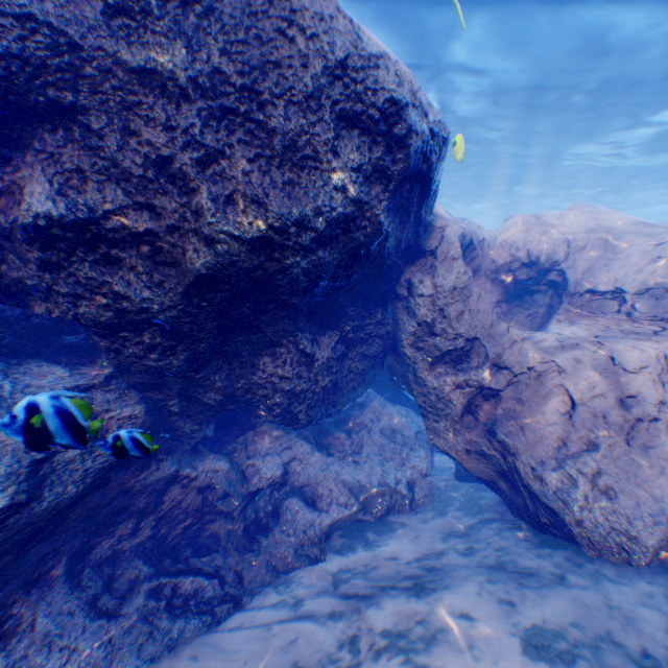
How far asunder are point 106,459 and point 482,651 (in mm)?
4208

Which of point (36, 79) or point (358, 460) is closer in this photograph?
point (36, 79)

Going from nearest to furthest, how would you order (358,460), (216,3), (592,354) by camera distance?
1. (216,3)
2. (592,354)
3. (358,460)

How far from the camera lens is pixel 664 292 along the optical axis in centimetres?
552

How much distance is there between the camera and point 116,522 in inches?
170

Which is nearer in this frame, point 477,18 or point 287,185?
point 287,185

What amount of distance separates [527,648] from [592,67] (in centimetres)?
1646

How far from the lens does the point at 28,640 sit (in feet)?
10.4

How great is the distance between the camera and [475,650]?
2.83m

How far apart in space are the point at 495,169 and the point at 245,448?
23.6 metres

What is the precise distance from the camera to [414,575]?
13.4 ft

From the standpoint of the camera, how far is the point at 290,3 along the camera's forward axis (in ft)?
10.1

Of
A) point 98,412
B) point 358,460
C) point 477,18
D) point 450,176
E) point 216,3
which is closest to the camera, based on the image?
point 216,3

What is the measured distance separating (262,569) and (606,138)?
22.4 m

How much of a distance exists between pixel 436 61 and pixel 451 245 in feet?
36.1

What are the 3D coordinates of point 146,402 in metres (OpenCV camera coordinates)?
(-2.43, 0.89, 4.33)

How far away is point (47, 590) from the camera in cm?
355

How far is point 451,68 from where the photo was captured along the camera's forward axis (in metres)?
12.4

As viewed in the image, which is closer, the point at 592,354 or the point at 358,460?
the point at 592,354

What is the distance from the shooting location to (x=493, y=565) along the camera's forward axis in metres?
3.96

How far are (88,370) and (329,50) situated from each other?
4.47 meters

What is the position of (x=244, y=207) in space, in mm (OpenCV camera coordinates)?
(-875, -1243, 3273)

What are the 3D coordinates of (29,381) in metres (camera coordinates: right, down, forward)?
(-3.35, 0.52, 3.68)
